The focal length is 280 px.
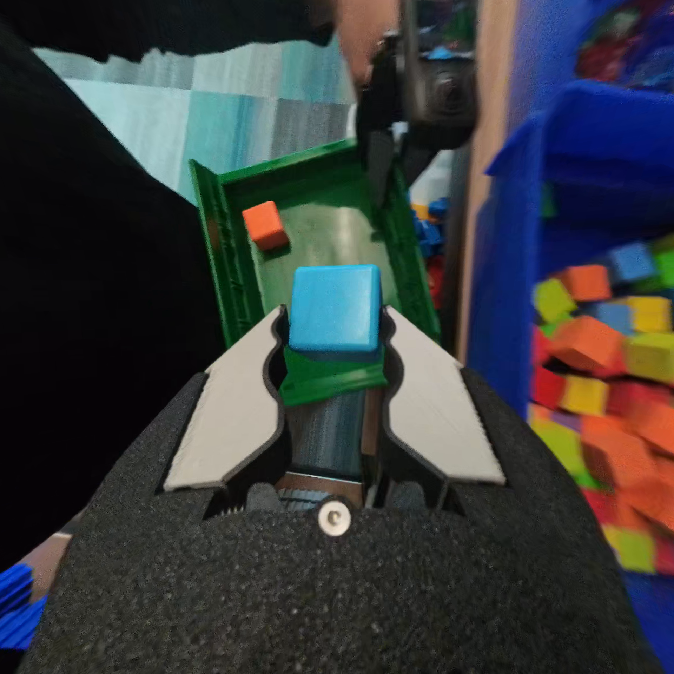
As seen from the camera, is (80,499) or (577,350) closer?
(577,350)

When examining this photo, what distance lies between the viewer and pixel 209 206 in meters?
0.32

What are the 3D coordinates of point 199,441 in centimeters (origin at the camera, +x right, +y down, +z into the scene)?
(-3.4, 2.6, 7.0)

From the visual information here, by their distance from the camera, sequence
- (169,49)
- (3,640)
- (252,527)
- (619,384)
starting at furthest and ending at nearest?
(3,640) > (169,49) > (619,384) > (252,527)

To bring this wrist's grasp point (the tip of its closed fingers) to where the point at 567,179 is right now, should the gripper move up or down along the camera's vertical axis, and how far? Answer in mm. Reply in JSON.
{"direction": "up", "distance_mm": 97}

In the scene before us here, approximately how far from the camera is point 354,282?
131mm

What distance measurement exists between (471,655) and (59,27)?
0.44 metres

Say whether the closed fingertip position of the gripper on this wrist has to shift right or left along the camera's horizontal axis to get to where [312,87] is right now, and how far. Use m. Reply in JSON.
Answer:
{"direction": "left", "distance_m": 0.128}

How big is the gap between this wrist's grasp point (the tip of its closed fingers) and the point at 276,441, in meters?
0.09

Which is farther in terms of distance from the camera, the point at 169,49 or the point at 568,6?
the point at 169,49

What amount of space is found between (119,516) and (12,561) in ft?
0.85

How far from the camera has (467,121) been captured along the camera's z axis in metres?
0.17

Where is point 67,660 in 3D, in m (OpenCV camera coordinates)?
(-0.035, 0.042, 0.037)

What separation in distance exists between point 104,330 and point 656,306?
0.41 m

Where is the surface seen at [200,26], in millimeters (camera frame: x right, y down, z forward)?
(-124, -283, 258)

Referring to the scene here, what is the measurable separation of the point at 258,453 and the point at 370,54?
0.970ft

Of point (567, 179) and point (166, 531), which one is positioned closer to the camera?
point (166, 531)

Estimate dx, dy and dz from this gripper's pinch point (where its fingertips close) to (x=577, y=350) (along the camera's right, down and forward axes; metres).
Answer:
(0.160, 0.023, 0.036)

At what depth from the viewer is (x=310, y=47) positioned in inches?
58.07

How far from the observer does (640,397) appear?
207mm

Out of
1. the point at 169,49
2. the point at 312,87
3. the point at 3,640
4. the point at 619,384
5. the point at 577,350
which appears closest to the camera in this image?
the point at 577,350

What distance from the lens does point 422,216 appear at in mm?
616

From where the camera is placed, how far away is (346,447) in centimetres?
136.7

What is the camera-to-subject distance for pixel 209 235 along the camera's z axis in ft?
1.00

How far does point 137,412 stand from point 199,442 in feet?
0.77

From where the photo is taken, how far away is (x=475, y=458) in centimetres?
6.6

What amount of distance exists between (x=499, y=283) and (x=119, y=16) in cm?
38.4
